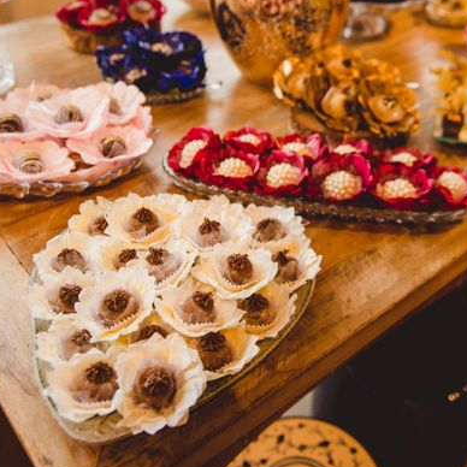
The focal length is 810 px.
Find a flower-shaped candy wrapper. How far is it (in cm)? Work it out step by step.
Position in the image: (159, 383)
Edges: (135, 433), (179, 336)
Apparent size = sqrt((179 - 135)^2 + (433 - 336)^2) = 107 px
Physical size: about 8.3 cm
Distance from the camera = focal length * physical size / apparent size = 810 * 8.3 / 107 = 62.8 cm
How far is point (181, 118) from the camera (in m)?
1.015
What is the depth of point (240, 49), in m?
1.067
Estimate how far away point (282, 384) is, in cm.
69.1
